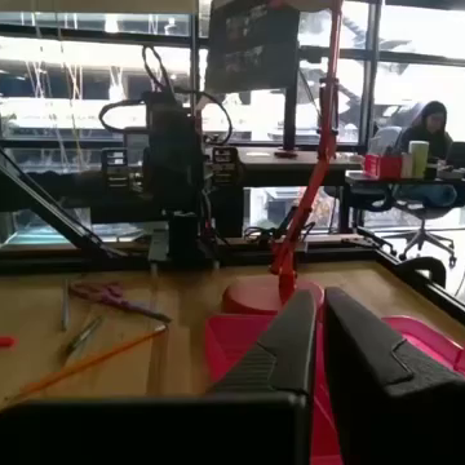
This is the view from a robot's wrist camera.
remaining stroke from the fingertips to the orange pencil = 10.5 inches
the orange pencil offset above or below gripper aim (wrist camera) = 8.9 inches down
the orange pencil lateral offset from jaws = 8.2 inches to the left
